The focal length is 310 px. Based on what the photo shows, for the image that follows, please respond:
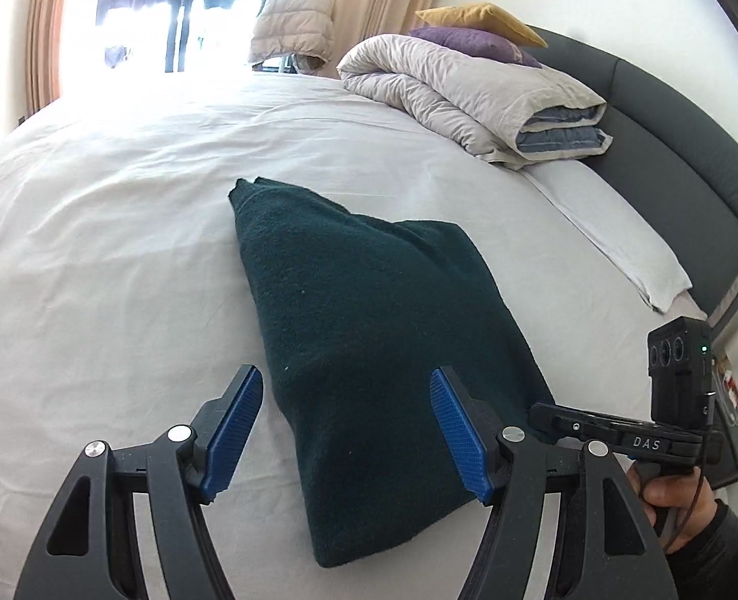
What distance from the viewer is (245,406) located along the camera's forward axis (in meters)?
0.096

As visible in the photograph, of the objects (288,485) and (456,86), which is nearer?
(288,485)

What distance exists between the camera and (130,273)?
0.219 metres

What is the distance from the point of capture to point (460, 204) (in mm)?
496

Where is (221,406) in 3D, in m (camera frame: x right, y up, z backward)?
(-0.045, -0.033, -0.085)

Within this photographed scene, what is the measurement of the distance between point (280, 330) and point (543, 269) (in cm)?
41.0

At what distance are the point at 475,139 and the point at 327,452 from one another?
922 mm

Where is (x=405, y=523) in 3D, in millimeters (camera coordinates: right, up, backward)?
(21, -117, -134)

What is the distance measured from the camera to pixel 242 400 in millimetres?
93

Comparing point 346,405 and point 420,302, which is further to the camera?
point 420,302

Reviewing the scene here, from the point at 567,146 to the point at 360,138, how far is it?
753 mm

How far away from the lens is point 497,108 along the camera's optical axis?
711mm

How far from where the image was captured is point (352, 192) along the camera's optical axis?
0.415m

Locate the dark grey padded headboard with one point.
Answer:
[671,129]

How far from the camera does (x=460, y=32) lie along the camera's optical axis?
805mm

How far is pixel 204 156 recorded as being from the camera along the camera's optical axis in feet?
1.285

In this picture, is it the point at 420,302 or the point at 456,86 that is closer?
the point at 420,302

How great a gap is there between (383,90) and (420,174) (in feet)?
2.390

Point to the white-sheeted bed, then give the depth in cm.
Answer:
[101, 267], 21.0 cm
